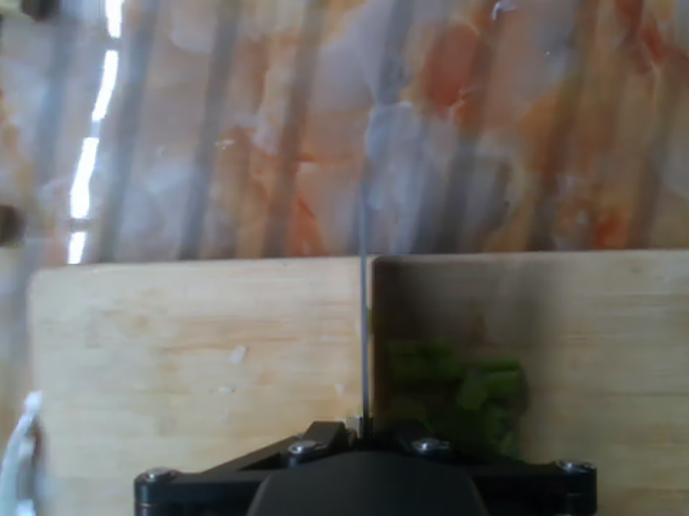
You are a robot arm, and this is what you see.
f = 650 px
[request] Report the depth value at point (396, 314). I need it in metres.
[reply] about 0.281 m
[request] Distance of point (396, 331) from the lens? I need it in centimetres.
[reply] about 28.1 cm
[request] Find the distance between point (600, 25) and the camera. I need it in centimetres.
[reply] about 27.4 cm
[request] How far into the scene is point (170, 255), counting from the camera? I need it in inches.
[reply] about 12.5 in
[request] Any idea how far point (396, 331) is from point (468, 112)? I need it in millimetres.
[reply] about 103 mm
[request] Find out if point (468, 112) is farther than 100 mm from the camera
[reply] yes
